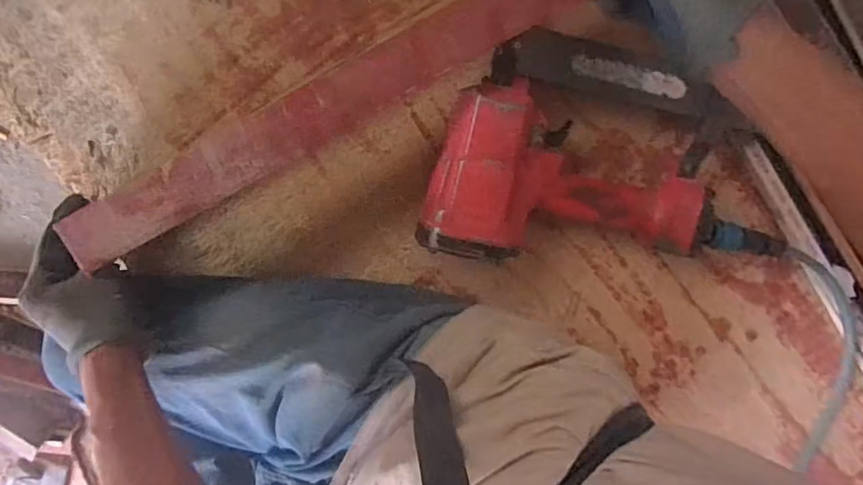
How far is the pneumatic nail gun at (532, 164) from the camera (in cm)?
50.0
